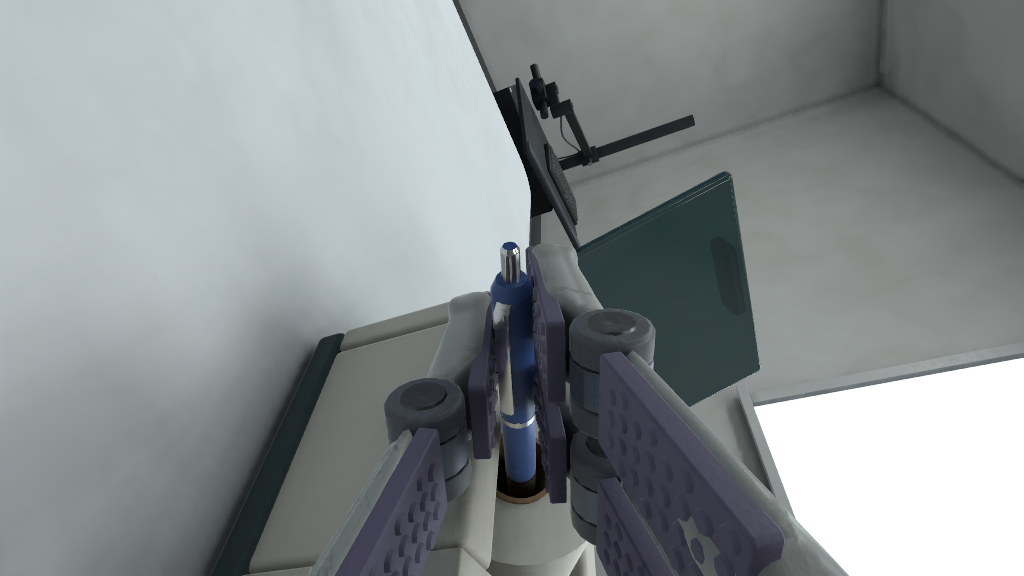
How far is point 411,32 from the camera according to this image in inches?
16.46

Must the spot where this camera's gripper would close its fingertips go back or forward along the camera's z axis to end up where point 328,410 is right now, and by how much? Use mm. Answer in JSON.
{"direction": "forward", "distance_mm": 40}

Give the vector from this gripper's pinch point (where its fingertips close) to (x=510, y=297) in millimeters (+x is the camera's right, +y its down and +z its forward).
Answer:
(-1, -13, -17)

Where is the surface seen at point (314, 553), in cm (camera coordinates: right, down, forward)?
(-5.1, 6.8, 13.0)

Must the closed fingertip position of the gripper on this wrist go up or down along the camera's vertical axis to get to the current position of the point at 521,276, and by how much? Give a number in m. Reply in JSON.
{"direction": "up", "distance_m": 0.018}

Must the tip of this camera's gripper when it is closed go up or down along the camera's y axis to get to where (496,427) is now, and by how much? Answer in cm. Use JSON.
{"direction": "down", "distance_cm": 2.7}

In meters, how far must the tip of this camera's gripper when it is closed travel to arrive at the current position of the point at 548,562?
0.068

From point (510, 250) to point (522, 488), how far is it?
9.5cm

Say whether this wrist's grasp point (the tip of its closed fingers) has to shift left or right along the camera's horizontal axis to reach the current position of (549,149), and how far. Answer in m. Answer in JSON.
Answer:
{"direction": "right", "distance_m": 0.129}

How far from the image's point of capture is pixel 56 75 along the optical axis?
0.140 m

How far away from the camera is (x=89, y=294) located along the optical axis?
0.435 feet

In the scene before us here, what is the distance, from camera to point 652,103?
3.855 m

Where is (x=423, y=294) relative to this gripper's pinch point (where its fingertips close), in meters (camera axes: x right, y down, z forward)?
(-0.056, -0.011, 0.183)

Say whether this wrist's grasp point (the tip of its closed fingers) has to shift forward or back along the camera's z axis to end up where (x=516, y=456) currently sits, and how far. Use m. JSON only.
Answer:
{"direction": "forward", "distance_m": 0.024}

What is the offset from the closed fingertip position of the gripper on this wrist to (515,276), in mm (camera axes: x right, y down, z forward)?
(0, -18, -18)

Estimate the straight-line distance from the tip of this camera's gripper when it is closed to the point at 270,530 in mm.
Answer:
87

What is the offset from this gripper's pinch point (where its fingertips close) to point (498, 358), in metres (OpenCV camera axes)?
(-0.004, 0.002, -0.007)

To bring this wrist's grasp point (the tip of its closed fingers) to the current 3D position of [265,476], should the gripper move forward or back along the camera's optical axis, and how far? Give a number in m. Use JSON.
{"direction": "forward", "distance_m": 0.029}
